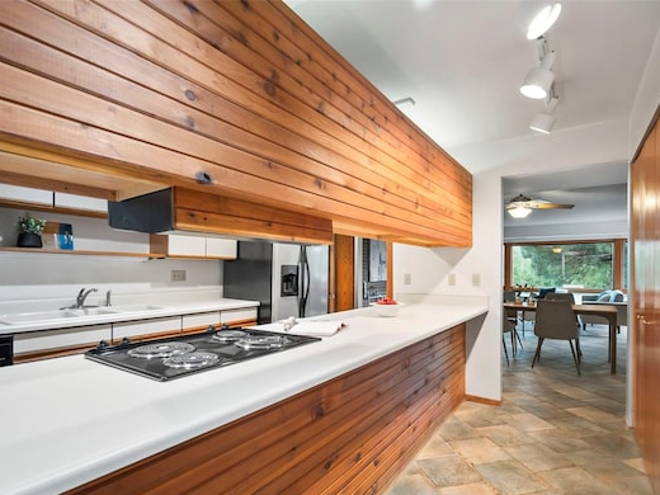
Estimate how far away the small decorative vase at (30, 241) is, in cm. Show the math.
Endpoints: (16, 240), (42, 241)
True size: about 18.3 cm
Size in pixels = sqrt((42 - 16)^2 + (241 - 240)^2) = 26 px
Focal length: about 370 px
Depth = focal length * true size / size in pixels = 370 * 18.3 / 26 = 260.4 cm
